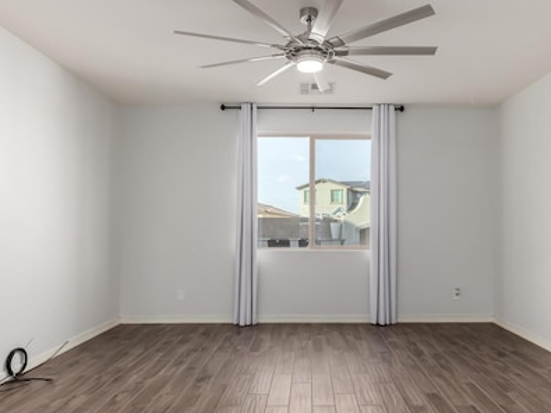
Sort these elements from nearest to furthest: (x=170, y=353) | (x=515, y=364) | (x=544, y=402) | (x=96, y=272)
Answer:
(x=544, y=402)
(x=515, y=364)
(x=170, y=353)
(x=96, y=272)

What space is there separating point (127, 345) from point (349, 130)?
3.38 metres

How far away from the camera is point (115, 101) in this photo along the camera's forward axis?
16.9 feet

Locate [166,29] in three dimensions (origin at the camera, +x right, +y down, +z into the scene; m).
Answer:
(-0.78, -1.29, 3.24)

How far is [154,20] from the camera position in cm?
309

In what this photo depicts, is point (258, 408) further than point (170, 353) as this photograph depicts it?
No

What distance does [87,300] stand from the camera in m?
4.49

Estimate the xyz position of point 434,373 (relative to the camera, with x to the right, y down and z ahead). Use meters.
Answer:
(1.25, 1.31, 3.11)

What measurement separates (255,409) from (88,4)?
2825mm

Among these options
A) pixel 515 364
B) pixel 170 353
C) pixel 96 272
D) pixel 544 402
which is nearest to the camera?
pixel 544 402

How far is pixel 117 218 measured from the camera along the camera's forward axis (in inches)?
204

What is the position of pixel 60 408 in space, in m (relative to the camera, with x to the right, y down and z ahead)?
(-1.33, 1.27, 2.71)

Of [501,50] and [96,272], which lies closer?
[501,50]

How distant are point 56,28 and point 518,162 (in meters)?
4.43

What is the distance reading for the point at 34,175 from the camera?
3.68 m

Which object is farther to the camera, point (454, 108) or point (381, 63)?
point (454, 108)

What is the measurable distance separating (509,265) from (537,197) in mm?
912

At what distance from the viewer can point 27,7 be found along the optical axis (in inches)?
118

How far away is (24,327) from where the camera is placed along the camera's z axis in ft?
11.4

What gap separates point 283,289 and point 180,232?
141 cm

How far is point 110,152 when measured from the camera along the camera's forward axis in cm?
506

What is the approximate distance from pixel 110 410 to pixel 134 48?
8.87ft

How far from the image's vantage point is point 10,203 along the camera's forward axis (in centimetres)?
338
